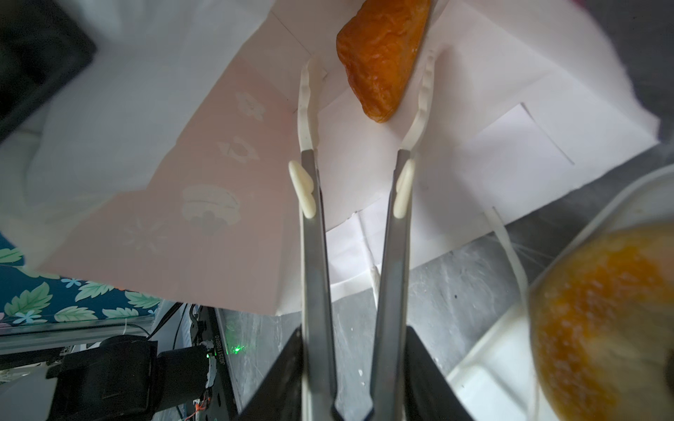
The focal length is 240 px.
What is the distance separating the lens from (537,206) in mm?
137

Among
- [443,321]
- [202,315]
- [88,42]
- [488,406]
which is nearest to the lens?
[88,42]

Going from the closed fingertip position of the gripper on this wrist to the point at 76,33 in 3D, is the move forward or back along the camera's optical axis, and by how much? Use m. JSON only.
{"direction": "back", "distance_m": 0.036}

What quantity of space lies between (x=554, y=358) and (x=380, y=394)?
0.08 metres

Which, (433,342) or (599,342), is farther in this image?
(433,342)

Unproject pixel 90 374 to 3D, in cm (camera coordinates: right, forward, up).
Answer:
(-27.3, 24.6, -16.6)

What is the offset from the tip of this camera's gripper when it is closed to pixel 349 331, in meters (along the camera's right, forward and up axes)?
(-0.002, 0.116, -0.056)

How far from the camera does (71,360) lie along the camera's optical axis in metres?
0.25

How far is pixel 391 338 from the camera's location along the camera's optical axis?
7.7 cm

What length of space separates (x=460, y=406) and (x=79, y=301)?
78.2cm

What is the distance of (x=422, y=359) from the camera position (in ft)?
0.24

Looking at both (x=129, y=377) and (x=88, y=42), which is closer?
(x=88, y=42)

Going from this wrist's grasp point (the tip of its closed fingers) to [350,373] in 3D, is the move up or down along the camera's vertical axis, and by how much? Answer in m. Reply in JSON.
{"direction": "down", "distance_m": 0.085}

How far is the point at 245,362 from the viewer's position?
1.010 feet

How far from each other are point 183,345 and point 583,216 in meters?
0.60

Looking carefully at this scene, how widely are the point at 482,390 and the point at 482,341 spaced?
2.7 centimetres

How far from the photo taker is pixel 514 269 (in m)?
0.14

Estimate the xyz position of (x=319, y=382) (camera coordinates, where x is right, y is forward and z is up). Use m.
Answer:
(-0.010, 0.072, -0.051)

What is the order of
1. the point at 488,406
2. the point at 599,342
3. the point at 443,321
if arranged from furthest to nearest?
the point at 443,321
the point at 488,406
the point at 599,342

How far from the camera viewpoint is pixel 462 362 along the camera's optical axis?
143mm

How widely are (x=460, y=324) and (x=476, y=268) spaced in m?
0.04

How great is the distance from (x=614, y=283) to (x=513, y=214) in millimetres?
59

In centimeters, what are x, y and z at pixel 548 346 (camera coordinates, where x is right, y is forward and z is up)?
(8.3, 10.1, -5.7)

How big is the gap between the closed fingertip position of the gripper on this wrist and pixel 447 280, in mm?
97

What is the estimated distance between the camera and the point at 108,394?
0.799ft

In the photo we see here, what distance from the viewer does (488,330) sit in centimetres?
14.4

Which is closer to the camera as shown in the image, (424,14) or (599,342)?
(599,342)
